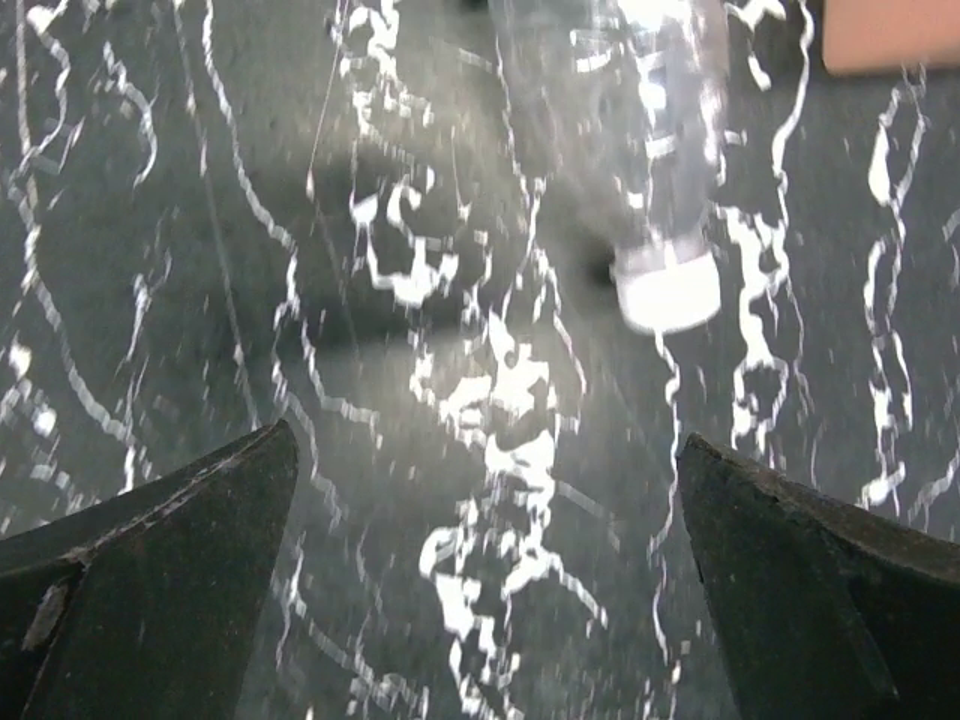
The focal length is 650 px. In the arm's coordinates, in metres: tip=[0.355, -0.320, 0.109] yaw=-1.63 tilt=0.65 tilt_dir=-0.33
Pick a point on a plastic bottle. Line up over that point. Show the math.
Plastic bottle: at (617, 63)
Where the gripper would land: (440, 355)
Offset right in the picture ≈ 0.044 m
Offset up in the picture ≈ 0.090 m
Picture right, in the arm's axes = (cos(yaw), sin(yaw)) = (cos(-1.63), sin(-1.63)) = (-0.059, -0.998)
Picture up, in the arm's axes = (-sin(yaw), cos(yaw)) = (0.998, -0.059)
Move = offset right × picture right + offset up × picture up = 0.044 × (-0.059, -0.998) + 0.090 × (0.998, -0.059) = (0.087, -0.049) m
Goal = tip + move = (0.355, -0.320) + (0.087, -0.049) = (0.442, -0.369) m
Length of the move = √(0.087² + (-0.049)²) = 0.100 m
Lined up to begin with (within 0.02 m)? 0.100 ≥ 0.02, so no
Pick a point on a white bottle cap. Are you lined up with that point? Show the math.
White bottle cap: at (669, 299)
Where the gripper would land: (440, 355)
Offset right in the picture ≈ 0.068 m
Offset up in the picture ≈ 0.025 m
Picture right, in the arm's axes = (cos(yaw), sin(yaw)) = (cos(-1.63), sin(-1.63)) = (-0.059, -0.998)
Picture up, in the arm's axes = (-sin(yaw), cos(yaw)) = (0.998, -0.059)
Move = offset right × picture right + offset up × picture up = 0.068 × (-0.059, -0.998) + 0.025 × (0.998, -0.059) = (0.021, -0.069) m
Goal = tip + move = (0.355, -0.320) + (0.021, -0.069) = (0.376, -0.389) m
Length of the move = √(0.021² + (-0.069)²) = 0.072 m
Lined up (within 0.02 m)? 0.072 ≥ 0.02, so no
